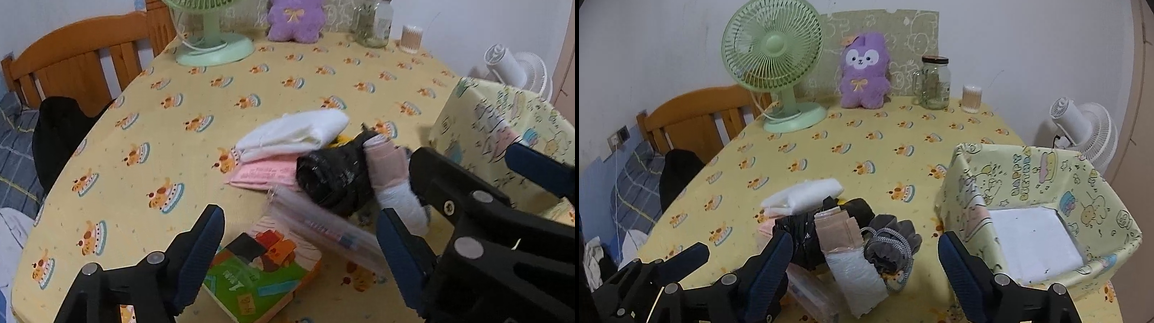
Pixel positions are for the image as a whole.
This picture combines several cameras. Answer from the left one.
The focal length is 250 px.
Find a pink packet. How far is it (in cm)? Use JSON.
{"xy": [263, 173], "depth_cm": 21.3}
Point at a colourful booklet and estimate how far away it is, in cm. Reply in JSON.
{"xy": [261, 273], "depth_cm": 13.9}
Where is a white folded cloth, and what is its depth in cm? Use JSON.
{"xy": [296, 129], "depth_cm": 19.5}
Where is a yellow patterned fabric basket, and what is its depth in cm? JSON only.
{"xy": [494, 119], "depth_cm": 16.5}
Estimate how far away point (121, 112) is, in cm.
31.1
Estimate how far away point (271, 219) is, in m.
0.173
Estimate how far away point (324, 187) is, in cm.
16.0
